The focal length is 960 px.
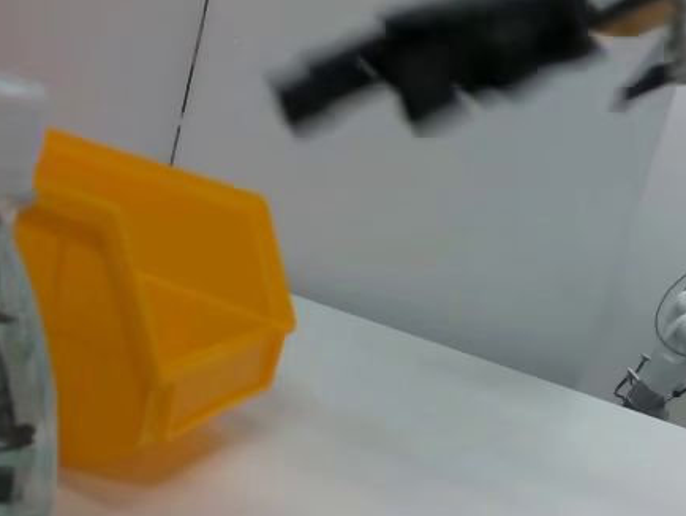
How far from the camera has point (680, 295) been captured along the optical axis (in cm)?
191.9

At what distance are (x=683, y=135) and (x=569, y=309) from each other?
159.1 cm

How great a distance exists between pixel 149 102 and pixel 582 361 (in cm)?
43.4

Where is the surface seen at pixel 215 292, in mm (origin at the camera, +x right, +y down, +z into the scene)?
(-68, 18, 510)

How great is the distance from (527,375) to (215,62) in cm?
37.8

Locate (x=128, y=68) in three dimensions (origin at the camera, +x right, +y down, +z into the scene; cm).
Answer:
(-17.4, -15.3, 78.1)

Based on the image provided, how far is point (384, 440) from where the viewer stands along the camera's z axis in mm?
549

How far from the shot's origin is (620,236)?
2.662 feet

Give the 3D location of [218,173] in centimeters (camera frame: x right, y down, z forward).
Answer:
(-11.2, -7.6, 86.6)

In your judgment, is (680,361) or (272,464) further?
(680,361)

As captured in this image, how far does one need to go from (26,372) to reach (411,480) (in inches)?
14.36

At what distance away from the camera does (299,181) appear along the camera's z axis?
2.799ft

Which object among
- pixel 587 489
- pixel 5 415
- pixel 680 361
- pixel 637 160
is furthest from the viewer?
pixel 680 361

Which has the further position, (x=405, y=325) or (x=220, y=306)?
(x=405, y=325)

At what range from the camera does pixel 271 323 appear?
49.6cm

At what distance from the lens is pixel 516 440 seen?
0.607 m

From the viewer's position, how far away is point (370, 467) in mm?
506

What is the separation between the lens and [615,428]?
69.3 cm

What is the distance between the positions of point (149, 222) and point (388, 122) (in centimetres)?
35.6

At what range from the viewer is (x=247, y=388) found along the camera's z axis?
48.2cm

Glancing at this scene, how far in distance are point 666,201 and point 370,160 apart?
5.360 feet

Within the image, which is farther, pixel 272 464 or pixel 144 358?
pixel 272 464

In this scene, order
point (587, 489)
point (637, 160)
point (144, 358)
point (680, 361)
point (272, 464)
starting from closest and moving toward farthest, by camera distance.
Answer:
point (144, 358) < point (272, 464) < point (587, 489) < point (637, 160) < point (680, 361)
